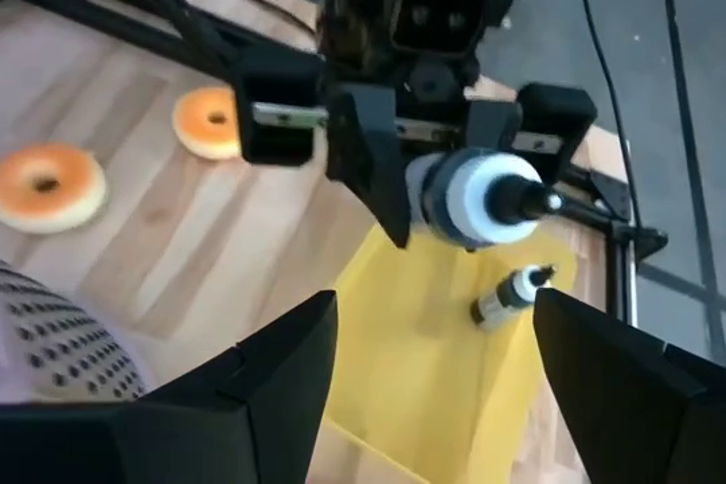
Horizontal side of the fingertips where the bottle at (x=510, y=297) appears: right
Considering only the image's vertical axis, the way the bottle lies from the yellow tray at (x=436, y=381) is up.
